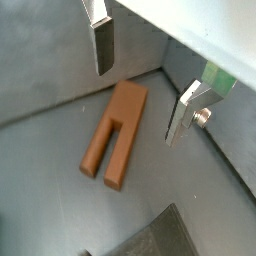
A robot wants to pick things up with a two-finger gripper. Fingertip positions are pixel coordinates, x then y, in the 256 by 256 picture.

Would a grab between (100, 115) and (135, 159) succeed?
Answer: Yes

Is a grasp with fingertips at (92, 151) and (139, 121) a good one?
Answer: No

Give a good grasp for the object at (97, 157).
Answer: [[97, 121], [141, 139]]

